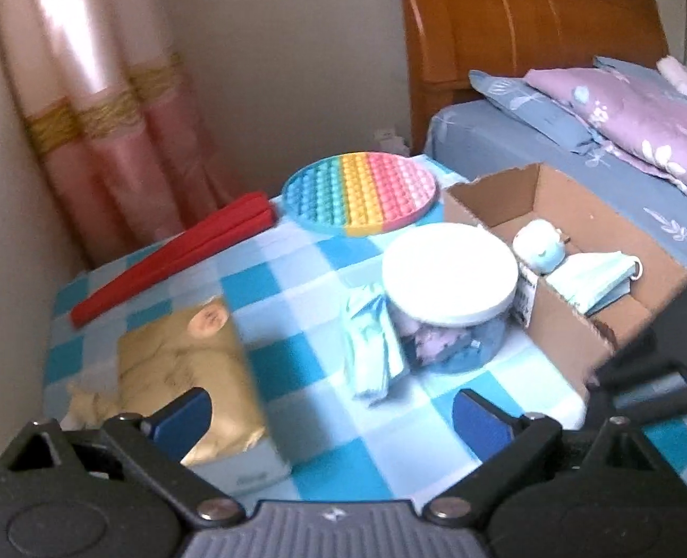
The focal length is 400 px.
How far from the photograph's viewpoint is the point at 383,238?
0.430 metres

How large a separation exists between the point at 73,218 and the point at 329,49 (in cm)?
88.0

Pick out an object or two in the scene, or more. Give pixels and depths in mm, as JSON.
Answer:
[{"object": "small plush toy", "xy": [541, 250], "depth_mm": 309}, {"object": "blue face mask", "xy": [594, 277], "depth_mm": 294}, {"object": "jar", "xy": [450, 298], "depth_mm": 253}, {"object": "cardboard box", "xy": [573, 261], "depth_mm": 318}, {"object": "gold tissue pack", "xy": [190, 367], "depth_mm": 241}, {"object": "bed", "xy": [631, 155], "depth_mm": 743}]

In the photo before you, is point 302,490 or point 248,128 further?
point 248,128

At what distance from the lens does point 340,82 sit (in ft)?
3.695

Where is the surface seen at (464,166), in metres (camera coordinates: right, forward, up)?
(0.333, 1.028, 0.312)

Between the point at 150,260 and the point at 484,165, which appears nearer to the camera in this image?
the point at 150,260

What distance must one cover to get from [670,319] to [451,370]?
0.182 m

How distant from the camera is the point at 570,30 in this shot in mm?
1097

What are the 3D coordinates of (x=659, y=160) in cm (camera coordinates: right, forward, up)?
(71.2, 65.3, 27.7)

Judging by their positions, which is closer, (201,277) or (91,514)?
(91,514)

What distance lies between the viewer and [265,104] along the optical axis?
1.076 meters

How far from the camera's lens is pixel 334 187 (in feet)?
1.655

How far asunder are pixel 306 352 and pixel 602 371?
9.05 inches

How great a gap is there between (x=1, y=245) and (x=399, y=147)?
3.958 feet

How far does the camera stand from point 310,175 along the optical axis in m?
0.539

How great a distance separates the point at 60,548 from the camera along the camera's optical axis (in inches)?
1.49

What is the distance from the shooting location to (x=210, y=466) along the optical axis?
19.8cm
